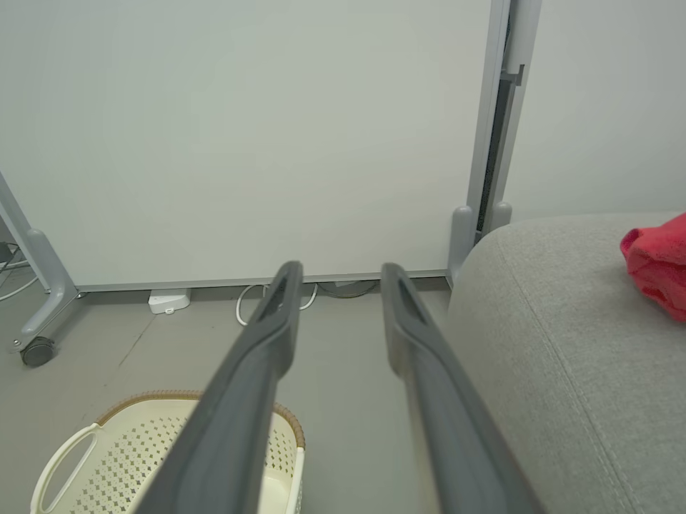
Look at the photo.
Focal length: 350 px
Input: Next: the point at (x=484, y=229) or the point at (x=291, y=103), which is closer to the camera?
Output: The point at (x=291, y=103).
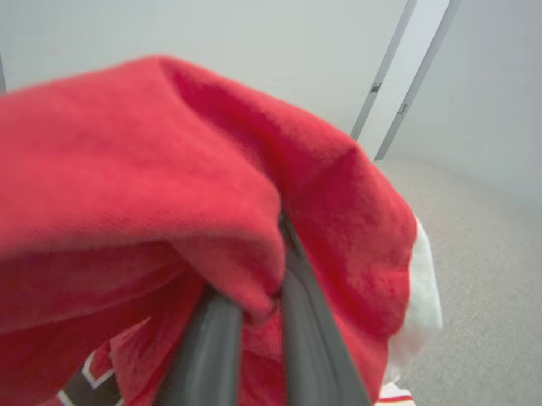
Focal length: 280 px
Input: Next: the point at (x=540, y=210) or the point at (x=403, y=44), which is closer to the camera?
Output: The point at (x=540, y=210).
